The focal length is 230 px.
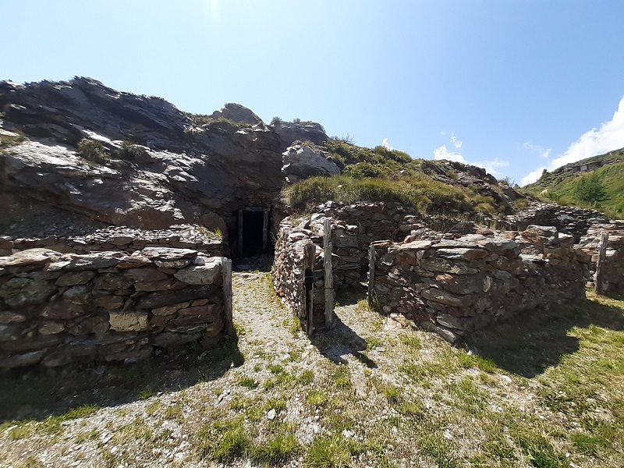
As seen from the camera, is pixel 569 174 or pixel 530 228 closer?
pixel 530 228

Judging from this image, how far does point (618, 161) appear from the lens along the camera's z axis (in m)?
42.9

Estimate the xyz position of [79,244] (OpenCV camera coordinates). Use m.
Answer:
(-9.89, 0.45, 9.98)

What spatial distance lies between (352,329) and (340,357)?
1.31 metres

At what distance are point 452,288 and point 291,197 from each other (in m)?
10.5

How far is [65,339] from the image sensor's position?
4.36 meters

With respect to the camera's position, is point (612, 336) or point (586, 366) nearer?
point (586, 366)

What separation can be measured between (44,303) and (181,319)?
2.28m

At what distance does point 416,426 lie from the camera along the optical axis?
10.9ft

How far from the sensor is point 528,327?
596 cm

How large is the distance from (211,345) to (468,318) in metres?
5.80

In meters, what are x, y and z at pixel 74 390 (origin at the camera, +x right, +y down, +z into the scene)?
(-4.01, 2.64, 3.97)

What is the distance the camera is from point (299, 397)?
153 inches

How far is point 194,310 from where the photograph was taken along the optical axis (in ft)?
16.6

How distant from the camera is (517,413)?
11.4 ft

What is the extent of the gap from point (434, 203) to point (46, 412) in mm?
15908

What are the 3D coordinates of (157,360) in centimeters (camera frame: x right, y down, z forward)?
(-309, 254, 471)

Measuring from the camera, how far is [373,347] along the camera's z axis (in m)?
5.36

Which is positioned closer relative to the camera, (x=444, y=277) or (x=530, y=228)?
(x=444, y=277)

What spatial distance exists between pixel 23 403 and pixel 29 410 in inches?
8.7

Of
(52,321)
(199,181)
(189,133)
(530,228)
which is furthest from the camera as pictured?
(189,133)

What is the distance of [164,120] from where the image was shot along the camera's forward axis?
19062mm

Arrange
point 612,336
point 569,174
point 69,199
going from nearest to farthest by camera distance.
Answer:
point 612,336
point 69,199
point 569,174
